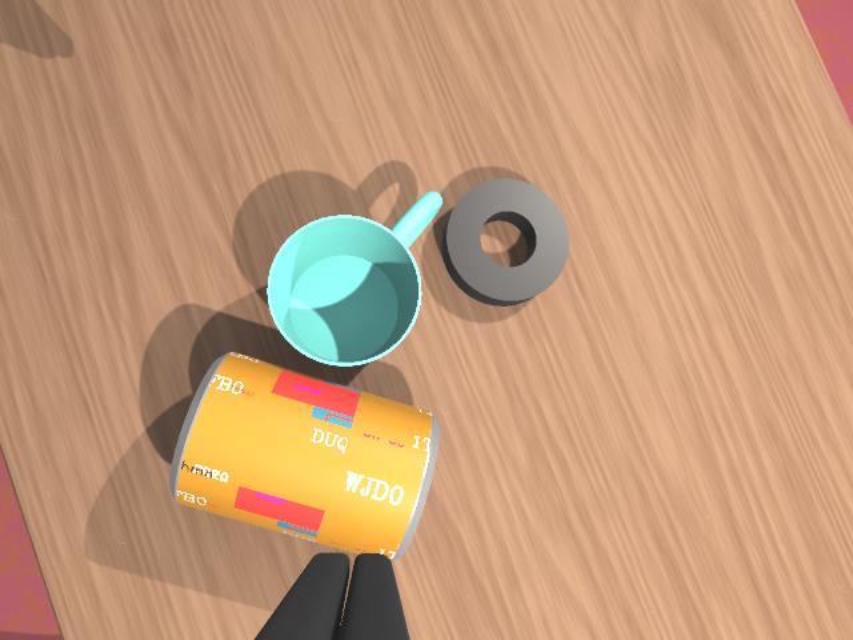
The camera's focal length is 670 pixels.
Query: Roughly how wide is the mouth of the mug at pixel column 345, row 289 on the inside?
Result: 6.9 centimetres
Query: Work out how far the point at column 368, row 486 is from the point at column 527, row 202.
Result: 18.2 centimetres
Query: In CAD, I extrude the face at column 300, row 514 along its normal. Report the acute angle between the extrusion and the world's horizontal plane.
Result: 51°
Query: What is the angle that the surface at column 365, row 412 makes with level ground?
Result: 48°
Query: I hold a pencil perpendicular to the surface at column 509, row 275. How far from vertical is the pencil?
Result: 0°
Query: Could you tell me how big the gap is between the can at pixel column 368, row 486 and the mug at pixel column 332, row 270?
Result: 0.8 centimetres
